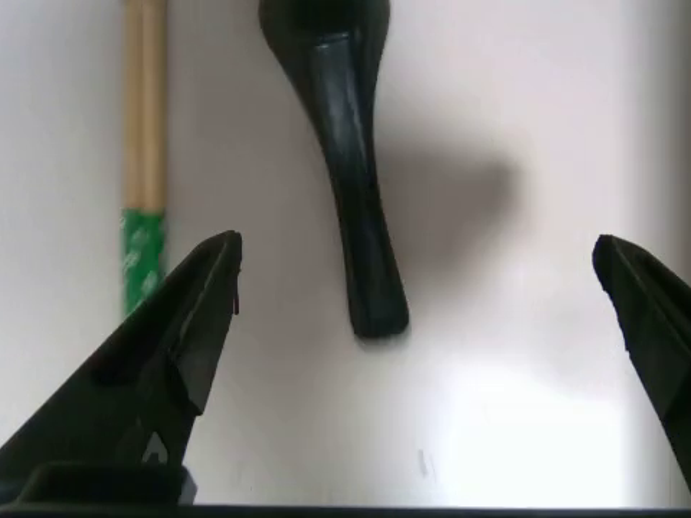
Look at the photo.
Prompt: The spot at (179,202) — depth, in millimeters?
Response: 197mm

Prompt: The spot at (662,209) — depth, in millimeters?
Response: 175mm

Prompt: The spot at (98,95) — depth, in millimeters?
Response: 198mm

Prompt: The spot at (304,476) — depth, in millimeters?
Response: 206mm

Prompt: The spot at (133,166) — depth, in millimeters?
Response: 191mm

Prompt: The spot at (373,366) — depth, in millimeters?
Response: 202mm

